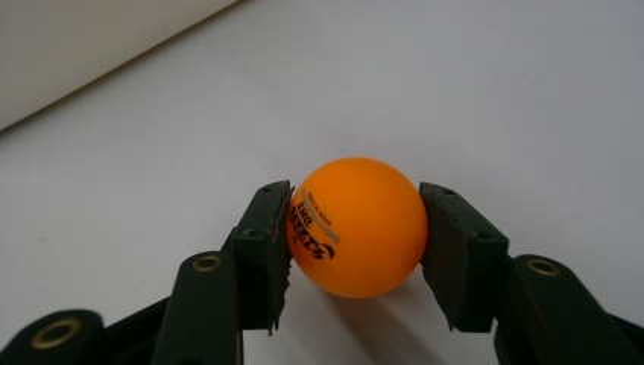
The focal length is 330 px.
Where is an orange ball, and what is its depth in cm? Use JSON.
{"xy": [356, 225], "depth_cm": 6.7}
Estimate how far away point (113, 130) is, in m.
0.17
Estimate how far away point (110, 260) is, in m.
0.13
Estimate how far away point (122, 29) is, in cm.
17.2
